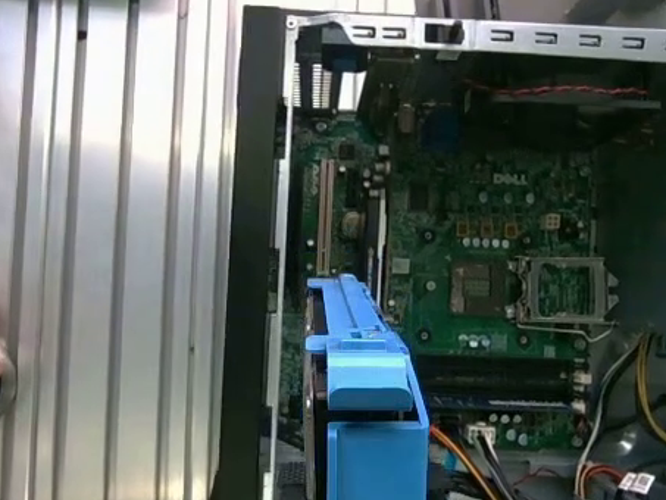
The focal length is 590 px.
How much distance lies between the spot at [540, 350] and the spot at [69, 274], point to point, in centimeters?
Around 36.7 centimeters
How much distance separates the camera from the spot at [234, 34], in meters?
Around 0.470 meters
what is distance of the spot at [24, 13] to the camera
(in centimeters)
Around 46.5 centimeters
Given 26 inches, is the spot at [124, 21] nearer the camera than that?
Yes
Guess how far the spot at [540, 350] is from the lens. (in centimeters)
Around 43.7 centimeters
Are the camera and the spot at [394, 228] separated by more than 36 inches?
No
